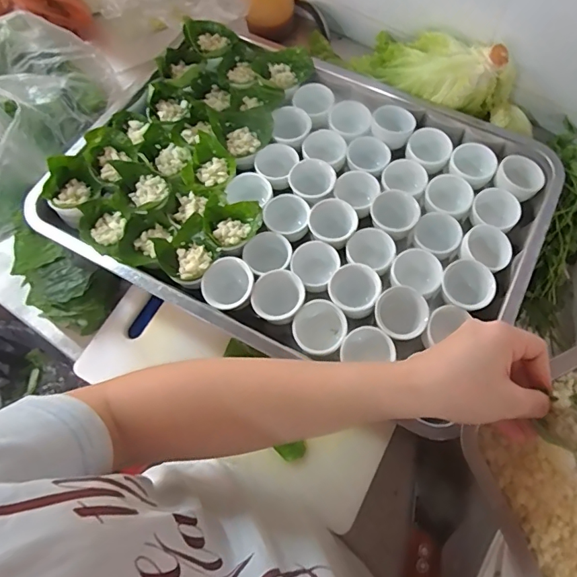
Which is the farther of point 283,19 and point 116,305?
point 283,19

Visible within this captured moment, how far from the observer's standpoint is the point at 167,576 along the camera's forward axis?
0.794 feet

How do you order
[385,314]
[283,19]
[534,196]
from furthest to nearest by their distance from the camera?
[283,19] > [534,196] > [385,314]

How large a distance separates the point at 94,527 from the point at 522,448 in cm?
30.0

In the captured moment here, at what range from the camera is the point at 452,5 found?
106.5 centimetres

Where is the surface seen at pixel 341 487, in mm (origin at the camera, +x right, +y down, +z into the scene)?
(50, 177, 426)

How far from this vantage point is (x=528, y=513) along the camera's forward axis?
344 millimetres

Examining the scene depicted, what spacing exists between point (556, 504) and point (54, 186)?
0.541 m

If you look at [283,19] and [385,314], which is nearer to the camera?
[385,314]

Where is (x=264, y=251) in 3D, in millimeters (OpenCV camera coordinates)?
(-24, -40, 488)

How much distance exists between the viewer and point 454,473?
429mm

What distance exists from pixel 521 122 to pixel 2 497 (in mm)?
570

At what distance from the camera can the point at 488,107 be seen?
21.05 inches

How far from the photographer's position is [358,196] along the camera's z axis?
517 millimetres

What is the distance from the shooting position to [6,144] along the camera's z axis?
0.484 meters

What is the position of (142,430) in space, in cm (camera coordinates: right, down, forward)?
(-9.2, 9.0, 31.3)

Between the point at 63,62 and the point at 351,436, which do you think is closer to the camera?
the point at 351,436

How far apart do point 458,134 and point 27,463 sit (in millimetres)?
518

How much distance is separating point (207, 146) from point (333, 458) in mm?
354

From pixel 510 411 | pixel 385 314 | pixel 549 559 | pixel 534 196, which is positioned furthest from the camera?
pixel 534 196

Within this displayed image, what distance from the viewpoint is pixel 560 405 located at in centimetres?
32.2

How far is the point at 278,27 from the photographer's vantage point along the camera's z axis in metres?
0.622

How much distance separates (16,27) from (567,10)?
1182mm
